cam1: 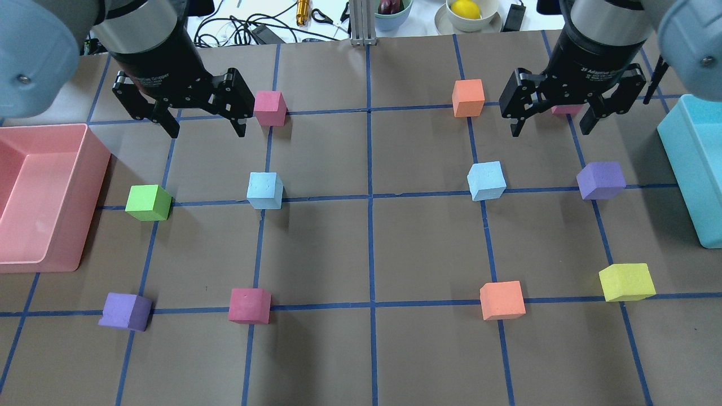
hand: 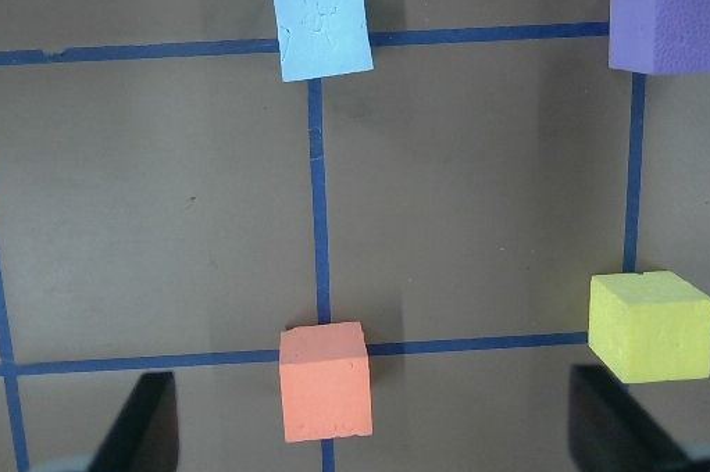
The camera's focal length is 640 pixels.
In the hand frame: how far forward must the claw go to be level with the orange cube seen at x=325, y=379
27.4 centimeters.
